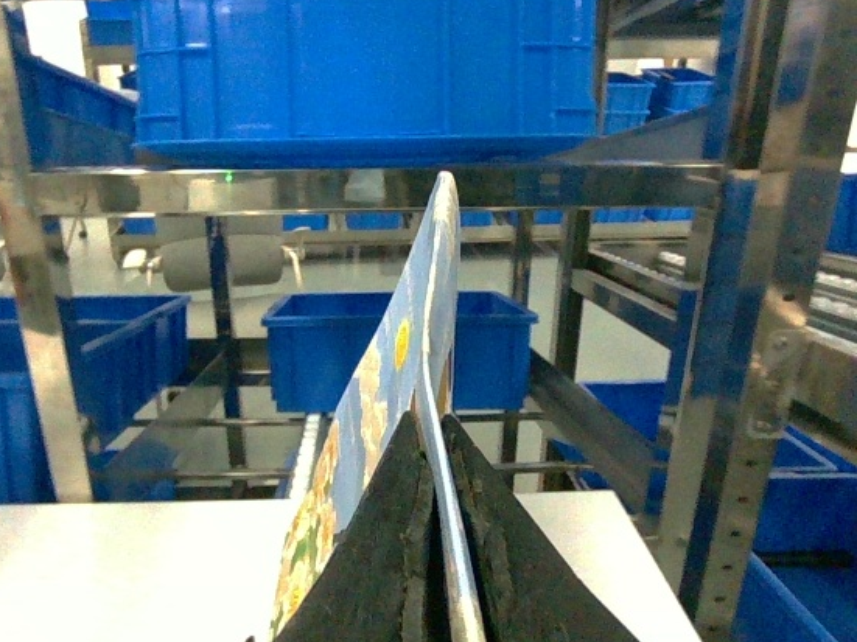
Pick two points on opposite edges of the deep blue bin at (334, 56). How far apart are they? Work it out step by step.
Physical size ≈ 39.2 cm
Edges: (137, 60), (591, 53)
Apparent size = √((591 − 137)² + (60 − 53)²) = 454 px
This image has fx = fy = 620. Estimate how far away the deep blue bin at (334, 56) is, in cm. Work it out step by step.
Distance from the camera = focal length × physical size ÷ apparent size = 620 × 39.2 ÷ 454 = 53.5 cm
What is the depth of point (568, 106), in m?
0.539
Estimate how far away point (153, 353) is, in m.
1.114
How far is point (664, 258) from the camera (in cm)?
134.4
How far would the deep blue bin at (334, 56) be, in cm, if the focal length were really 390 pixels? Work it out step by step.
Distance from the camera = focal length × physical size ÷ apparent size = 390 × 39.2 ÷ 454 = 33.7 cm
